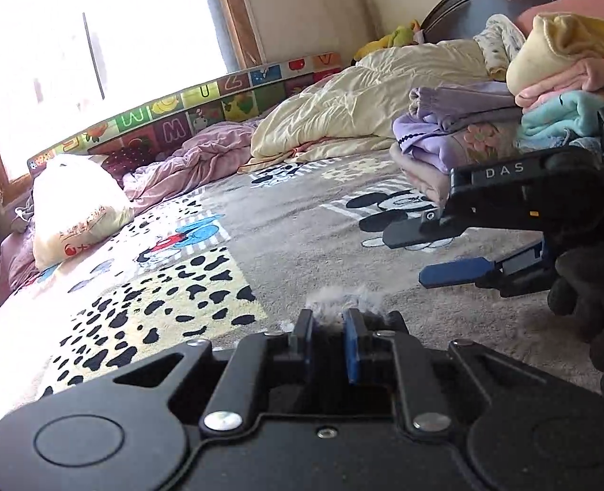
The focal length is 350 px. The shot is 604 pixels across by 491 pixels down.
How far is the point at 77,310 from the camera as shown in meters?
0.509

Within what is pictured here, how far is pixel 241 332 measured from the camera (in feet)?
1.067

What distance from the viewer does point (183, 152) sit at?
4.465 ft

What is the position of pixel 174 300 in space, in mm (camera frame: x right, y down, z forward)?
(-160, 69, 420)

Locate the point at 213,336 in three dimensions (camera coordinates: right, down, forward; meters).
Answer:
(-0.087, 0.088, 0.329)

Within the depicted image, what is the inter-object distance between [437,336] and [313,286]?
0.514ft

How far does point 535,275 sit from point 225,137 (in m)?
1.269

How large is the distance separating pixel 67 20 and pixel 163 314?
1828 millimetres

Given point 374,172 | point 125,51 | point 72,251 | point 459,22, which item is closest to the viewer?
point 374,172

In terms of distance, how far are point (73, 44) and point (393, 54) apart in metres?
1.554

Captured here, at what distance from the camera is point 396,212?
0.472 metres

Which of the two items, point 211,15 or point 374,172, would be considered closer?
point 374,172

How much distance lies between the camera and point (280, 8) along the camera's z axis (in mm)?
1534

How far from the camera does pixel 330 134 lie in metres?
0.980

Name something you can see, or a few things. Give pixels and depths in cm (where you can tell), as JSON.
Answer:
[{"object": "blanket", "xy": [279, 234], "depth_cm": 53.2}, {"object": "cream quilt", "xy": [365, 97], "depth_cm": 88.3}, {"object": "window", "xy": [89, 26]}, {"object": "grey fluffy garment", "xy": [343, 301]}, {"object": "white bag", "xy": [75, 206], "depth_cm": 91.8}]

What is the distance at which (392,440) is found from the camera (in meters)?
0.056

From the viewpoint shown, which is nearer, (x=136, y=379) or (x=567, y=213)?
(x=136, y=379)

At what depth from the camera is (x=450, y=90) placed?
0.394 m
